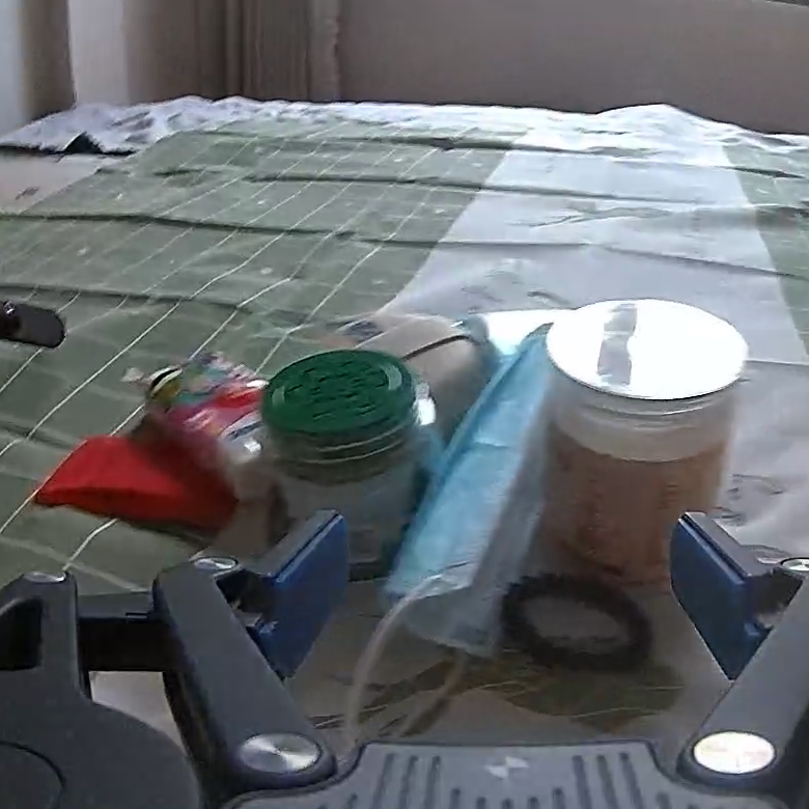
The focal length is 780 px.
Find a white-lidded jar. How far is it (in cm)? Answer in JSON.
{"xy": [642, 398], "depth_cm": 25.9}
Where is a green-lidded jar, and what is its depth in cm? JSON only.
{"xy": [349, 418], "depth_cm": 27.9}
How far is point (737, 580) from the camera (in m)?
0.098
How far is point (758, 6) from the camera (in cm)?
188.8
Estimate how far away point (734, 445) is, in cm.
39.0
